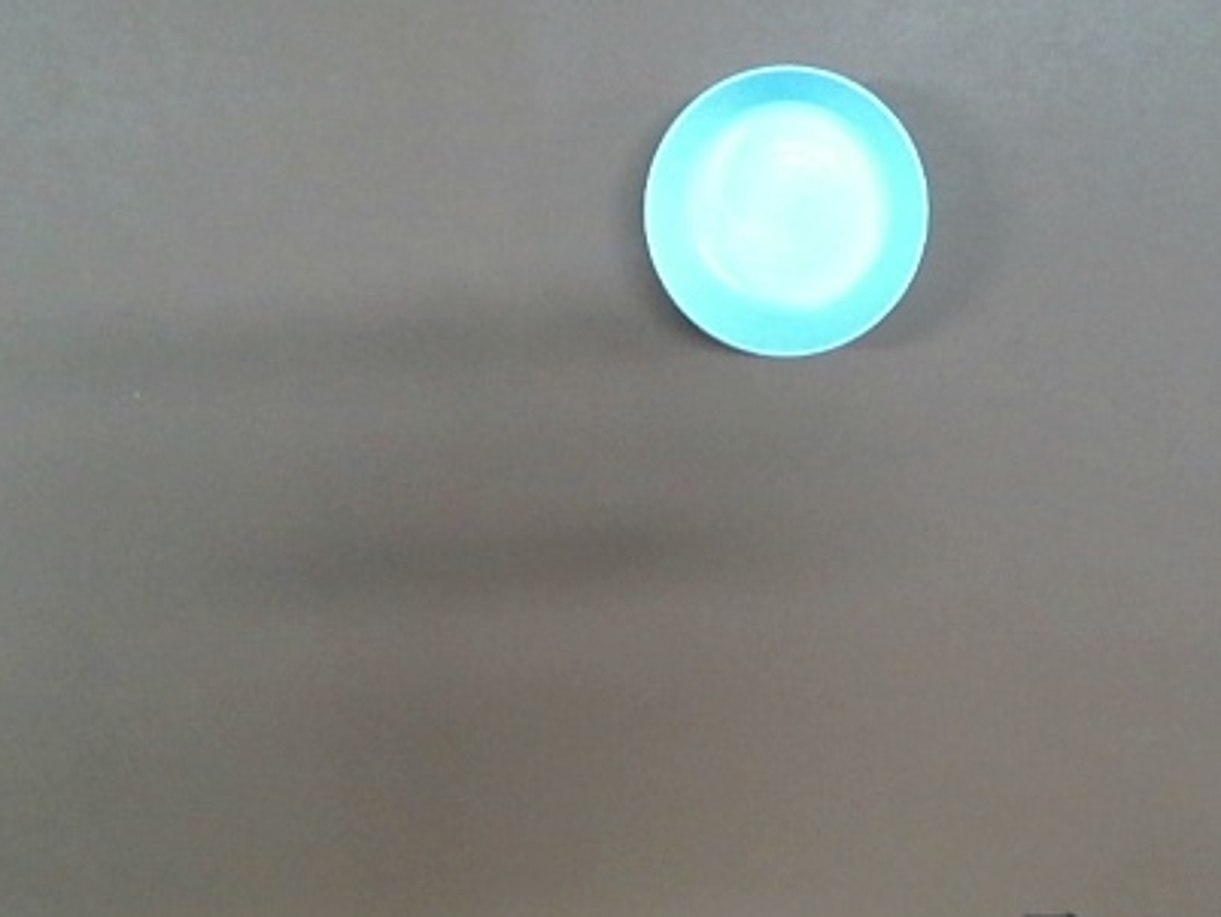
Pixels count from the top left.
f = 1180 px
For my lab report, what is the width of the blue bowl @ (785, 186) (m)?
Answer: I'd say 0.122 metres.
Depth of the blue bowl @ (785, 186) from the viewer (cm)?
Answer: Maybe 52.0 centimetres.
